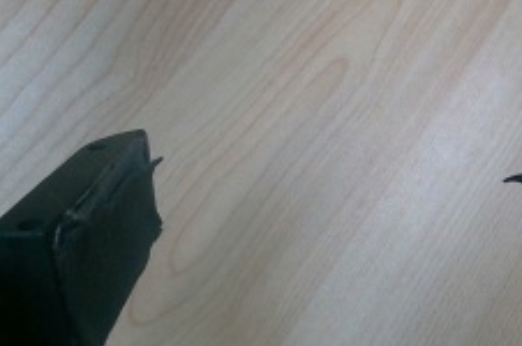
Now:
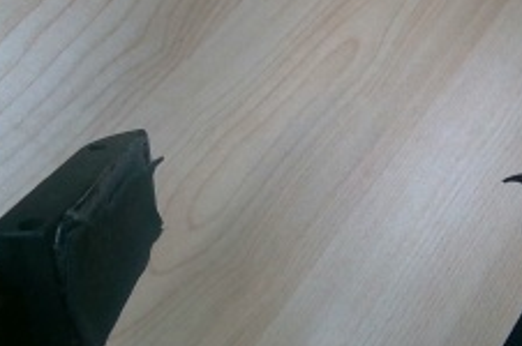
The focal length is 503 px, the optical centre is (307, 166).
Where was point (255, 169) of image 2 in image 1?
[240, 206]
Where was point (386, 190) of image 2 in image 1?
[382, 220]
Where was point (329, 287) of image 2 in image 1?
[324, 328]
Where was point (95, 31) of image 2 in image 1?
[60, 62]
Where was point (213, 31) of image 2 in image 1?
[190, 56]
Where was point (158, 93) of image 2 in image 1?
[132, 127]
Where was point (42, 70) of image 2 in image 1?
[4, 108]
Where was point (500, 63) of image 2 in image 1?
[499, 76]
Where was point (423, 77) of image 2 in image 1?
[418, 95]
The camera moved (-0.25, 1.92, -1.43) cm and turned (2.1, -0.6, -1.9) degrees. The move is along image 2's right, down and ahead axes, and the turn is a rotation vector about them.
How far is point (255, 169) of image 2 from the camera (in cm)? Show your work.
Same point in image 1: (240, 206)
Lens distortion: small
Without the rotation = (240, 206) rotated by (-2.1, 0.6, 1.9) degrees = (244, 222)
Parallax in y = 222 − 169 = 53 px
Pixels from centre = 222 − 166 = 56 px
Depth = (focal length × move down − pixels from centre × move ahead) ÷ parallax = (503 × 1.92 − 56 × (-1.43)) ÷ 53 = (965.76 − (-80.08)) ÷ 53 = 1045.84 ÷ 53 = 19.7 cm
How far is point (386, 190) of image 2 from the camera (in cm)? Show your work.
Same point in image 1: (382, 220)
Lens distortion: small
Without the rotation = (382, 220) rotated by (-2.1, 0.6, 1.9) degrees = (386, 241)
Parallax in y = 241 − 190 = 51 px
Pixels from centre = 241 − 166 = 75 px
Depth = (focal length × move down − pixels from centre × move ahead) ÷ parallax = (503 × 1.92 − 75 × (-1.43)) ÷ 51 = (965.76 − (-107.25)) ÷ 51 = 1073.01 ÷ 51 = 21.0 cm
